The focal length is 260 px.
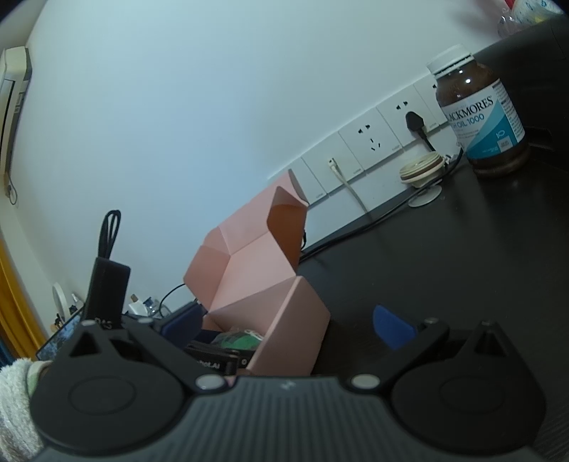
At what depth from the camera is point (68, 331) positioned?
583 mm

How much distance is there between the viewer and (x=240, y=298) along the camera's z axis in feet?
1.033

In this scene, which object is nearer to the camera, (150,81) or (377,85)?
(377,85)

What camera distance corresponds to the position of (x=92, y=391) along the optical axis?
0.043 metres

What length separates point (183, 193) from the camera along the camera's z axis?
59.5cm

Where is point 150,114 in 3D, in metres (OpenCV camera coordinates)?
(-0.334, -0.314, 0.531)

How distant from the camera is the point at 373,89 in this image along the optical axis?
39.6 centimetres

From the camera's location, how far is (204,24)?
16.14 inches

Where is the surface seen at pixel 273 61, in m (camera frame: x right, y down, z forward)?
(-0.024, -0.347, 0.422)

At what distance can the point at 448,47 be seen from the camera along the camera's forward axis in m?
0.312

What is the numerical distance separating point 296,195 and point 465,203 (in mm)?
210

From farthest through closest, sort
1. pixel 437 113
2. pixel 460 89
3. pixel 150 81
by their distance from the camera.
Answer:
pixel 150 81 > pixel 437 113 > pixel 460 89

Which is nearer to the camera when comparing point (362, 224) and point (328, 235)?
point (362, 224)

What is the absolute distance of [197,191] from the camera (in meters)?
0.582

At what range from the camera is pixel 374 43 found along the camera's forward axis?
0.357 meters

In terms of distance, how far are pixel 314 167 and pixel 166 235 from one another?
0.437m

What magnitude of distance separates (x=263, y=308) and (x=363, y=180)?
303mm

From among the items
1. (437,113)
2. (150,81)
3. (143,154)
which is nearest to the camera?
(437,113)

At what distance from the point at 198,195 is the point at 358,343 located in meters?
0.503

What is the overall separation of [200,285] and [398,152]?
15.76 inches

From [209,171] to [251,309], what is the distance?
36.0 cm

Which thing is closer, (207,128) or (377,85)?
(377,85)

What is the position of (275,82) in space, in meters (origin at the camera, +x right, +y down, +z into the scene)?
(-0.021, -0.307, 0.440)
